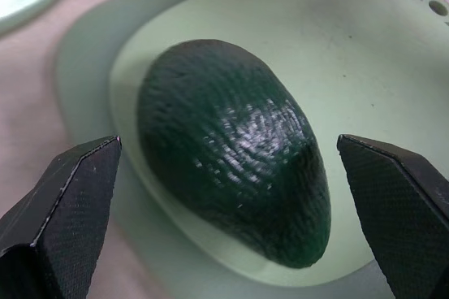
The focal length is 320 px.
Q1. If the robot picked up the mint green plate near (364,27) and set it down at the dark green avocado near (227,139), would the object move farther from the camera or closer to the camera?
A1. closer

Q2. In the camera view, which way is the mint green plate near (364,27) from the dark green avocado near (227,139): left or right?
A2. right

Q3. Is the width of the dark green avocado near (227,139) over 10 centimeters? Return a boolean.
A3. false

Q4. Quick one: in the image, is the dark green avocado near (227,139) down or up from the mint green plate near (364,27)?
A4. down

